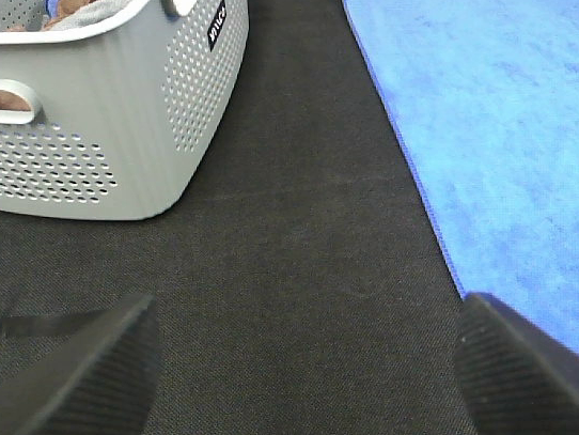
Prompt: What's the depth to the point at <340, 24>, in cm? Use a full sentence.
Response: The distance from the camera to the point at <340, 24> is 63.7 cm.

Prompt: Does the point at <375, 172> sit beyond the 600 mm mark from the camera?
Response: No

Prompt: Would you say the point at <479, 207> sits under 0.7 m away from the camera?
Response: Yes

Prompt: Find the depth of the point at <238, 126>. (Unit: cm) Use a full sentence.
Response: The range from the camera to the point at <238, 126> is 52.7 cm.

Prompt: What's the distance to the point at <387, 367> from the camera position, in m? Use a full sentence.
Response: Relative to the camera, the point at <387, 367> sits at a depth of 0.369 m.

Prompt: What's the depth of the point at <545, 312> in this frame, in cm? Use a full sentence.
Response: The point at <545, 312> appears at a camera distance of 39.1 cm.

